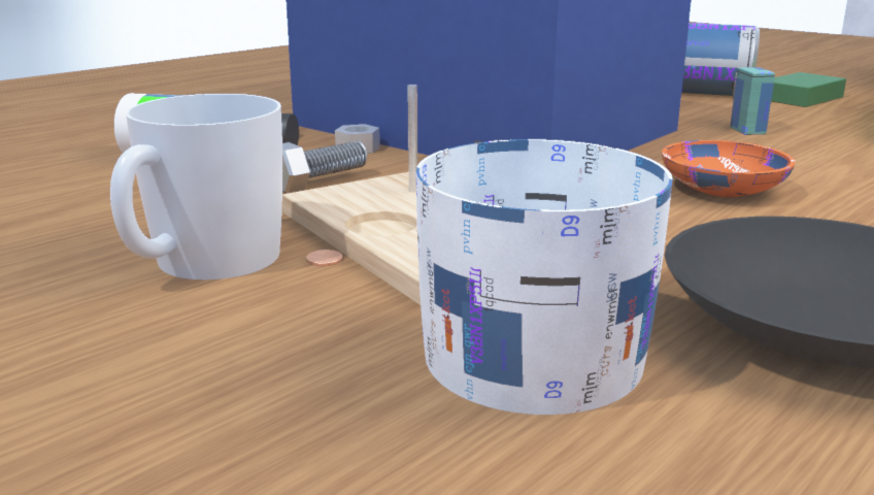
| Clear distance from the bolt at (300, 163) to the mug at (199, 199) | 7.4 centimetres |
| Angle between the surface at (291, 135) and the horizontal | 90° |
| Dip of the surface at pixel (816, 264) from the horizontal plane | 33° |
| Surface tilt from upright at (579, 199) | 1° |
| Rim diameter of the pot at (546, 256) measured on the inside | 9.9 centimetres |
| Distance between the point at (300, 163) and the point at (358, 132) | 11.4 centimetres |
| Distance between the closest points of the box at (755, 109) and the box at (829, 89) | 12.1 centimetres |
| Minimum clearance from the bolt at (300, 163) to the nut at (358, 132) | 4.8 centimetres |
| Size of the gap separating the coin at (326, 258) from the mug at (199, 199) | 1.6 centimetres |
